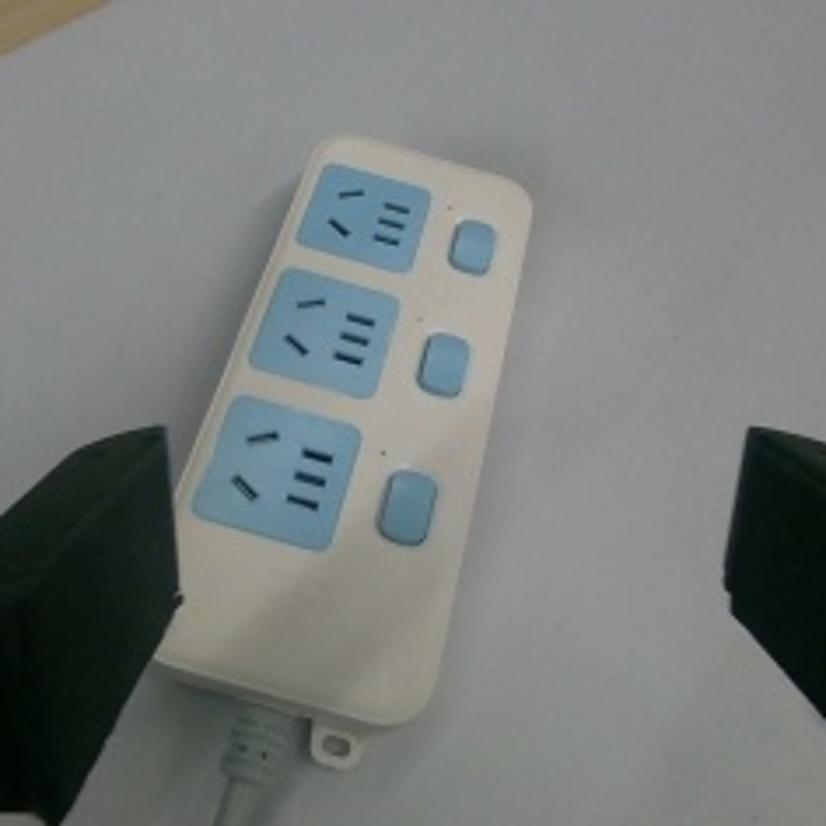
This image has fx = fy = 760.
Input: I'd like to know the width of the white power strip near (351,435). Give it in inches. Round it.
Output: 3 inches
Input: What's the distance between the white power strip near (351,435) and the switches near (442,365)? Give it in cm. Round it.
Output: 3 centimeters
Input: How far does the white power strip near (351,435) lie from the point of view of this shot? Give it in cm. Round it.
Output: 19 centimeters
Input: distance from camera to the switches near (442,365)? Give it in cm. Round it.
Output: 20 centimeters
